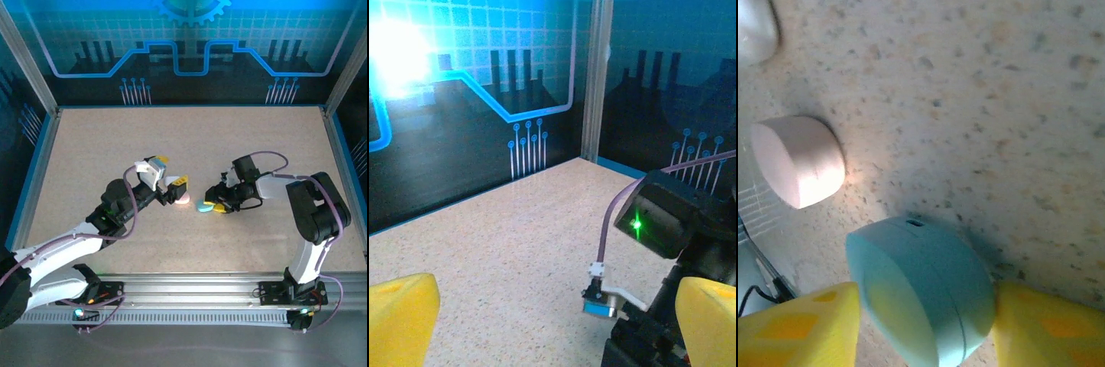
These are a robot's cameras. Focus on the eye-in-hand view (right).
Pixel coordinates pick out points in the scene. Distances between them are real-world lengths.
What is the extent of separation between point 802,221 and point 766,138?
0.414 feet

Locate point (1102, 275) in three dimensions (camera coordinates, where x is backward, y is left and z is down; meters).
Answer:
(-0.065, -0.040, 0.020)

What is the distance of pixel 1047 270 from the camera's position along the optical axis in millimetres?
76

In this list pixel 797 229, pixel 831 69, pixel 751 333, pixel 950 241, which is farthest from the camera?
pixel 797 229

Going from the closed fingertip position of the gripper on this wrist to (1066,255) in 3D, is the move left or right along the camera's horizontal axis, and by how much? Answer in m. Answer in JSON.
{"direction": "right", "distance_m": 0.033}

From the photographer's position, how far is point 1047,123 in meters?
0.06

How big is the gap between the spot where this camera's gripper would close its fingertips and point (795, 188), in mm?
73

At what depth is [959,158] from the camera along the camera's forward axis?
0.274 ft

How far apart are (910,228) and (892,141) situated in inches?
1.25

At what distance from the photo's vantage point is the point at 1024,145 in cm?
6.7

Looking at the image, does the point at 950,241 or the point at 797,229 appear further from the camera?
the point at 797,229

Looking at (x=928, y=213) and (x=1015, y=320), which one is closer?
(x=1015, y=320)

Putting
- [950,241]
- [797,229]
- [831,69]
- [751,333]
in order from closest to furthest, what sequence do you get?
[751,333] < [950,241] < [831,69] < [797,229]

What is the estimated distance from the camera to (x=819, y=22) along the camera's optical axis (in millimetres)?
110

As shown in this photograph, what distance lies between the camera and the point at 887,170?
0.375 ft

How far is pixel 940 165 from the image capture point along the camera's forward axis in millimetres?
91

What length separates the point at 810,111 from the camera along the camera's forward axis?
0.482 ft

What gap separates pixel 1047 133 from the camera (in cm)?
6.2

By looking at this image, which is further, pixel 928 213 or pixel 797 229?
pixel 797 229

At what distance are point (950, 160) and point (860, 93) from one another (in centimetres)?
4.5

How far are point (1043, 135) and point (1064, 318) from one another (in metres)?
0.04

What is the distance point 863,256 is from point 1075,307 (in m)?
0.06

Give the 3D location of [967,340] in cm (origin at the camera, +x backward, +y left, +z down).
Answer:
(-7.8, -1.2, 4.1)

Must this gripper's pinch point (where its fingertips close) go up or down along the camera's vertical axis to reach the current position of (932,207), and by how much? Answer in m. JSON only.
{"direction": "up", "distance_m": 0.028}

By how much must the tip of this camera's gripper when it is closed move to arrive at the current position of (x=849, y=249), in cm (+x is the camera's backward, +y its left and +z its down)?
(-1.1, 2.6, -1.3)

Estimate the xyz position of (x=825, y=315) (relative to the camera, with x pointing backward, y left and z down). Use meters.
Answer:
(-0.069, 0.022, 0.031)

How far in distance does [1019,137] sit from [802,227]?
225mm
